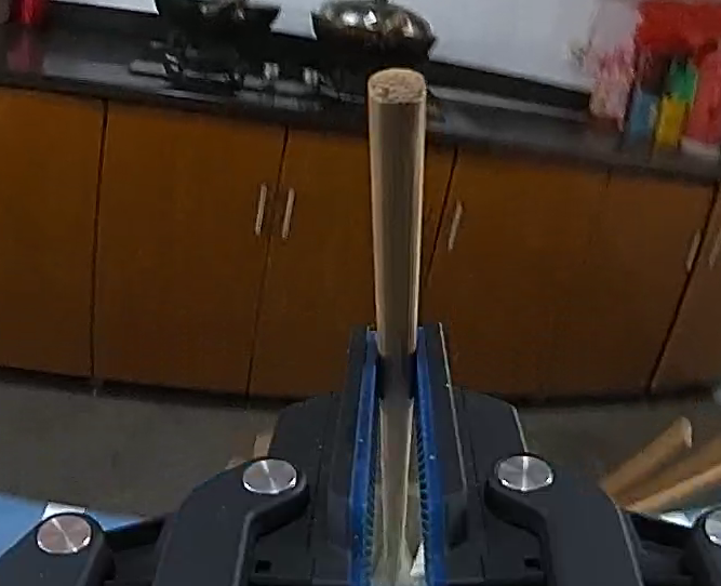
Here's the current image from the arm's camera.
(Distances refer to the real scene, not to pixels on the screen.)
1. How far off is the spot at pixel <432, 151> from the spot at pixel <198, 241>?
0.55 meters
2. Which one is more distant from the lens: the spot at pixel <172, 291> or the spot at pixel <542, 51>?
the spot at pixel <542, 51>
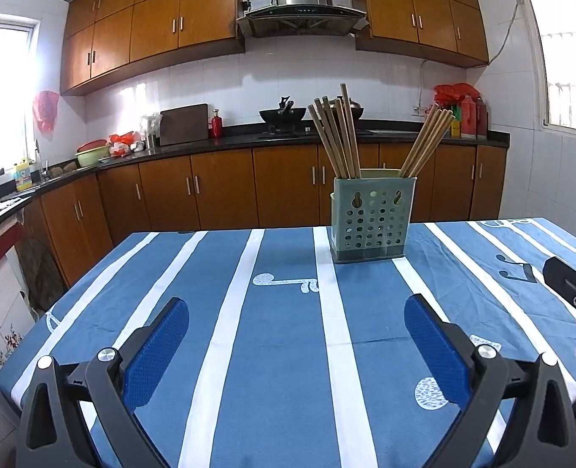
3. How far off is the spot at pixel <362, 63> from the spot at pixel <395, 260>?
1.97 meters
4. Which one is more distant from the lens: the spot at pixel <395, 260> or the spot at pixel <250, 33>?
the spot at pixel <250, 33>
